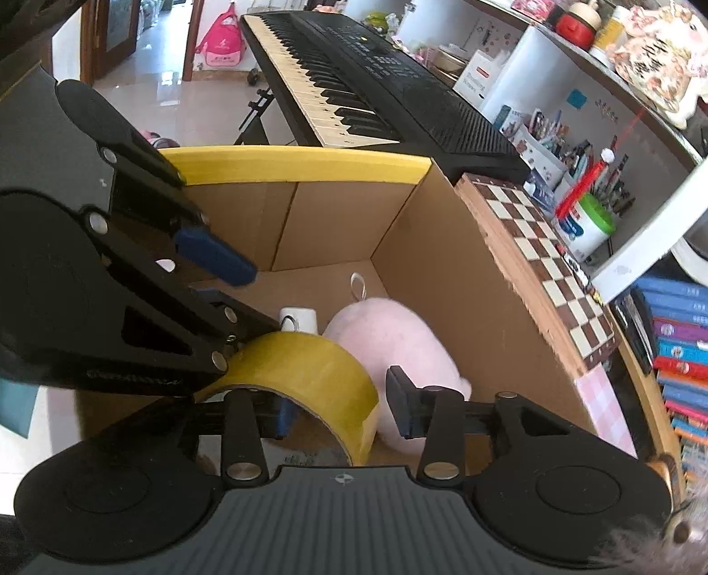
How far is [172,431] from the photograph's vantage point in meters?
0.063

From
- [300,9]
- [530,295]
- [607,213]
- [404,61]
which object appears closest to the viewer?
[530,295]

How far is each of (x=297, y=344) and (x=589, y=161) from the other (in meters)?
0.685

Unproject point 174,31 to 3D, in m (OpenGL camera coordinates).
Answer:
(-1.840, 2.717, -2.368)

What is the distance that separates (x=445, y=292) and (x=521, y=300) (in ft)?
0.198

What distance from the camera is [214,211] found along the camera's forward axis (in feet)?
0.607

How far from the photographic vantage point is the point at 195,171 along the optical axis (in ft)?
0.507

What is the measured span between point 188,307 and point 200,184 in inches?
3.82

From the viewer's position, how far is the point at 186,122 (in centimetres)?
155.7

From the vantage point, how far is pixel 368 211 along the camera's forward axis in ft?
0.808

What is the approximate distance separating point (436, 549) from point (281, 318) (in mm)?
190

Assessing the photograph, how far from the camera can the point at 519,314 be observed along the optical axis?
18.0 cm

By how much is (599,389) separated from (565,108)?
2.084 feet

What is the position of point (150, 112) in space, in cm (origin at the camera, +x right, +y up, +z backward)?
(-120.1, 105.7, -153.0)

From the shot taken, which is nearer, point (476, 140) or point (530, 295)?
point (530, 295)

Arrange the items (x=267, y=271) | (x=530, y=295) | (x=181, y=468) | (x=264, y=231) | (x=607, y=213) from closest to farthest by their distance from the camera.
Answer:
(x=181, y=468) < (x=264, y=231) < (x=267, y=271) < (x=530, y=295) < (x=607, y=213)

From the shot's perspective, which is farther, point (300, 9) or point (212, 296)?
point (300, 9)

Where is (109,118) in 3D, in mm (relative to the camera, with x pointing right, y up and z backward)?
(-105, 75, -103)

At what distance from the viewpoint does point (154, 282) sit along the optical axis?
0.086m

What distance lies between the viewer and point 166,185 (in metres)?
0.123

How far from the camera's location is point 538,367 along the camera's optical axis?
0.557ft

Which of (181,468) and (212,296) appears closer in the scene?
(181,468)

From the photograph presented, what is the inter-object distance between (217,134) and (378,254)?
5.446 ft
